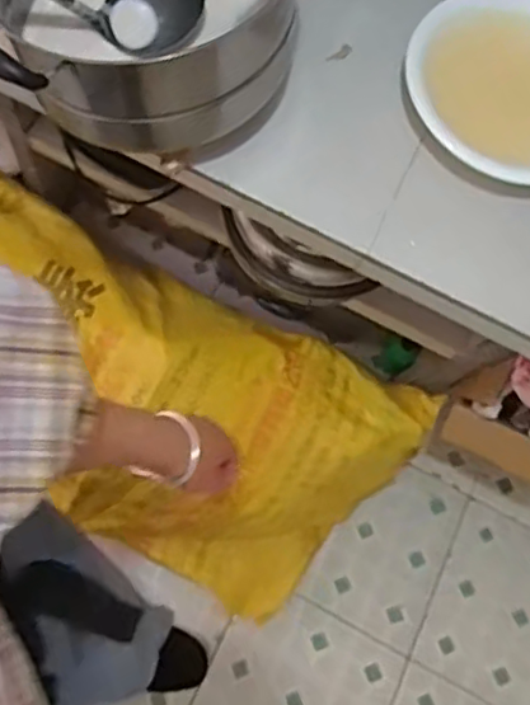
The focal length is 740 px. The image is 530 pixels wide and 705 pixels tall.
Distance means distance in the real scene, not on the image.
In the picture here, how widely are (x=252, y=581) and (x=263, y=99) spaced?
0.890 metres

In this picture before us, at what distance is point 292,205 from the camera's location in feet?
2.602

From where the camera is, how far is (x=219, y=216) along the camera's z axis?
1085 millimetres

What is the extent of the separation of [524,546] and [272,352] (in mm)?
611

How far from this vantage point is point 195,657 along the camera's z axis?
1320 mm

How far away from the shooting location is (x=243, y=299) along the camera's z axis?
4.821 ft

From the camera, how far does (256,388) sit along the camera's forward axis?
3.905 feet

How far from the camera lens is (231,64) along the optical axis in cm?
58.7

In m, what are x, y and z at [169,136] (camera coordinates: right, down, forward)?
(-0.089, -0.201, 0.659)

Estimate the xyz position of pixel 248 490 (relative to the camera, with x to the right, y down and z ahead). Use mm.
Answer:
(-31, 204, 1190)

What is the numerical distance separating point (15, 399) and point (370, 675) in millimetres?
1148

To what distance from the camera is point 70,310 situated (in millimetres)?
1171

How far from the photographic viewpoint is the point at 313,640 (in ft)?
4.495

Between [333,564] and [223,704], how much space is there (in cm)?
29.1

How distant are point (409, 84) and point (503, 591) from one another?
39.35 inches

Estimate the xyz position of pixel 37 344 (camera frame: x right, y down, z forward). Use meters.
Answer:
(-0.120, -0.005, 0.382)

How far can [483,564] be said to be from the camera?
1.431 metres

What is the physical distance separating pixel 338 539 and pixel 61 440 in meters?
1.103
